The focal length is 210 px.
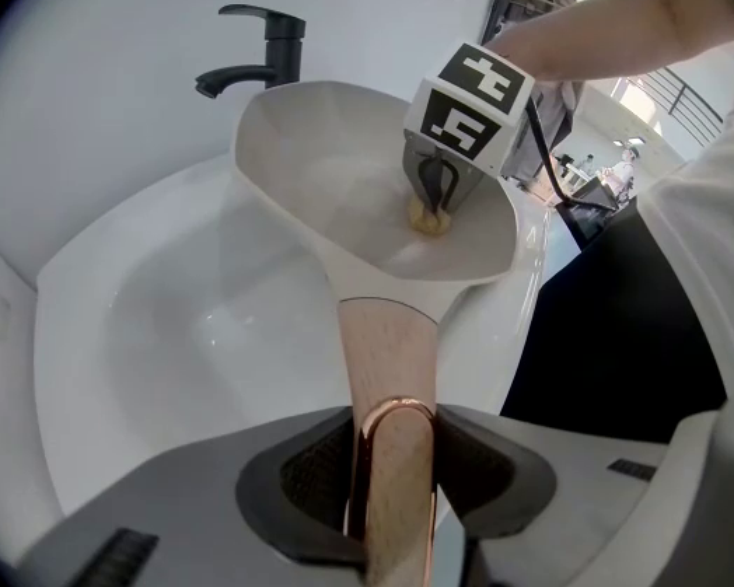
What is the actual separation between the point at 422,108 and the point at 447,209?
0.159 m

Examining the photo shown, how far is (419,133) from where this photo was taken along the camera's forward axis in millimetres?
143

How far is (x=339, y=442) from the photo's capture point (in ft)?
0.228

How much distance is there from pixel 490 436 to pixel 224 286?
0.771 ft

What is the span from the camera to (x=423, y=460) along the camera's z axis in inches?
2.71

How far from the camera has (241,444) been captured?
4.9 cm

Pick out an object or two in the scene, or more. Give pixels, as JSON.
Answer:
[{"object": "black faucet", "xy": [273, 45]}, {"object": "pale wooden handle", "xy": [380, 362]}, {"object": "white pan", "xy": [324, 180]}, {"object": "white sink", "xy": [156, 320]}]

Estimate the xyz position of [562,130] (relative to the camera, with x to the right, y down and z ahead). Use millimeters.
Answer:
(632, -562, 427)

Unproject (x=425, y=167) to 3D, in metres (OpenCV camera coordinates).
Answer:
(0.064, -0.148, 0.218)

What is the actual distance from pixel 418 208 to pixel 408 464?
283 mm

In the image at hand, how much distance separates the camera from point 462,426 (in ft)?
0.203

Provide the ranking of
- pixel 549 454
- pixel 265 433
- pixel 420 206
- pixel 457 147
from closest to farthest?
pixel 549 454 < pixel 265 433 < pixel 457 147 < pixel 420 206

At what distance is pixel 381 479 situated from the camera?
65mm

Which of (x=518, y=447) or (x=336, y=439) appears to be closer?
(x=518, y=447)

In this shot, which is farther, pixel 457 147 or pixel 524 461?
pixel 457 147

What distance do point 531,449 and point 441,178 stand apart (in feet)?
0.877

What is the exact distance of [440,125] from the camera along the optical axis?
0.125 meters

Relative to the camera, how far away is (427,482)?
0.216ft
